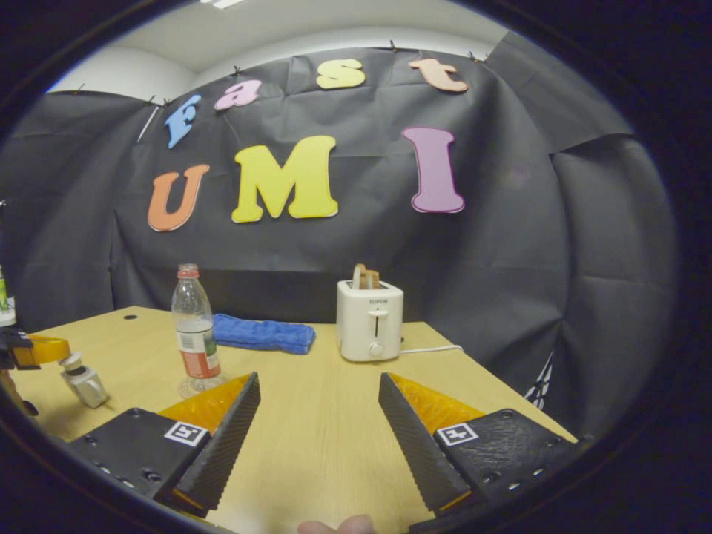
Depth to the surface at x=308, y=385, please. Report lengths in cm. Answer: 35.3 centimetres
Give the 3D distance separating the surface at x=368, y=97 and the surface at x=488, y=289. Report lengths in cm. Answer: 82.4 centimetres
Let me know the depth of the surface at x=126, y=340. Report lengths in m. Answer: 0.365 metres
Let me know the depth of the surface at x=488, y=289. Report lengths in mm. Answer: 589 millimetres
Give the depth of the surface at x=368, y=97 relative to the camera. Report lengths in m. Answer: 0.660 metres
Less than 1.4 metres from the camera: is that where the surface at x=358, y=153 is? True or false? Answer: true
